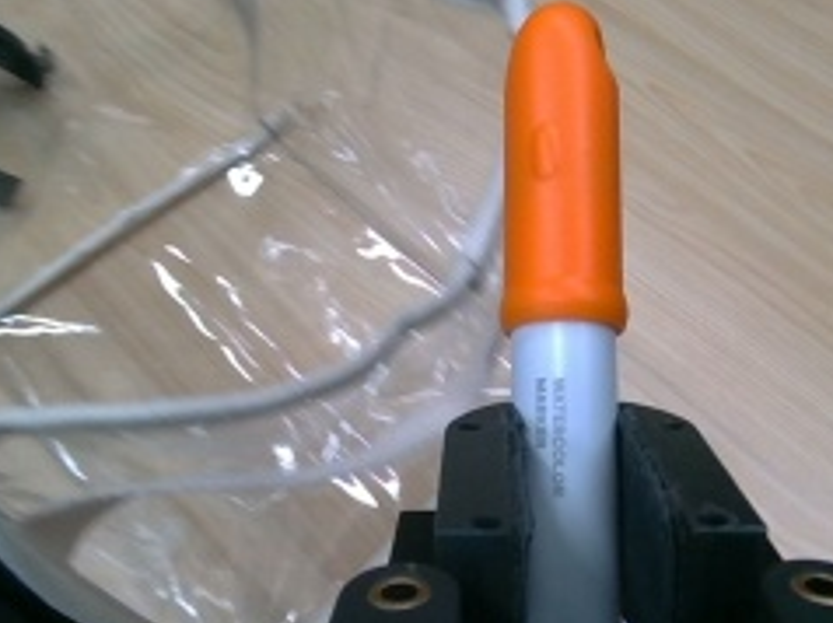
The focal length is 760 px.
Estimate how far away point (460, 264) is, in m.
0.400
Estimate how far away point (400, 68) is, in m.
0.470
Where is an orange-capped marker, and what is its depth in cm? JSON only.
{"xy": [565, 246], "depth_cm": 12.4}
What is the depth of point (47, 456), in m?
0.347
